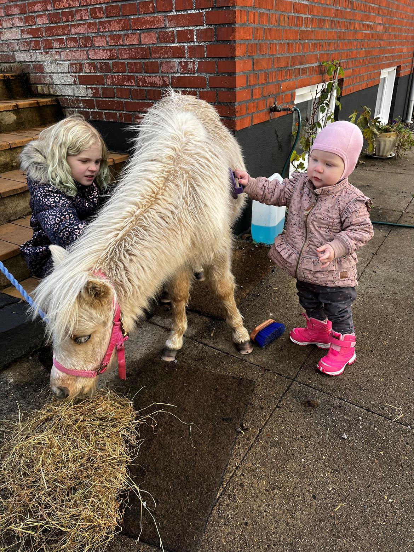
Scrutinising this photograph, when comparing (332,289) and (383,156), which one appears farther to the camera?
(383,156)

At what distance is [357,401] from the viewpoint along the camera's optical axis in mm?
2299

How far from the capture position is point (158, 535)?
1672 millimetres

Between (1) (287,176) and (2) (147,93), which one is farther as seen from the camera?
(1) (287,176)

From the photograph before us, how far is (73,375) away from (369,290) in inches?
109

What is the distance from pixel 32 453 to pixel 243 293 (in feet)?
7.10

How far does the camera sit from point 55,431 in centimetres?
195

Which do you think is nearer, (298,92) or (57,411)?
(57,411)

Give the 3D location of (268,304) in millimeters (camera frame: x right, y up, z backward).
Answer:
(557, -260, -3299)

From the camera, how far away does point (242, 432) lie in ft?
6.99

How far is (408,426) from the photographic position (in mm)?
2123

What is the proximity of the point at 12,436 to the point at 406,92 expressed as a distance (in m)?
12.8

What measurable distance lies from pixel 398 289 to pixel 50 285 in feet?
10.1

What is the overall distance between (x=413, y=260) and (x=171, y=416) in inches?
122

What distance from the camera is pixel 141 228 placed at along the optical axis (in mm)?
1776

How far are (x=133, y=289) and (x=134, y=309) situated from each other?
13 centimetres

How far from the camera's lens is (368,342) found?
2.77m

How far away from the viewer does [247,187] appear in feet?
8.54

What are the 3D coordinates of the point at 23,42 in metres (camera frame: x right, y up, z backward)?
(-2.33, 2.97, -4.60)

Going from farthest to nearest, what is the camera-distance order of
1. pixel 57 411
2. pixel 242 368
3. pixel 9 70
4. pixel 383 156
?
pixel 383 156 → pixel 9 70 → pixel 242 368 → pixel 57 411

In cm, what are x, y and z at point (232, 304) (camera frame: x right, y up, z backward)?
(20, -22, -280)

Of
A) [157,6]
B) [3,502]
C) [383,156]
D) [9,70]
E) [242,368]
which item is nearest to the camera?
[3,502]

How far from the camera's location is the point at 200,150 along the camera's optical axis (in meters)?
2.20
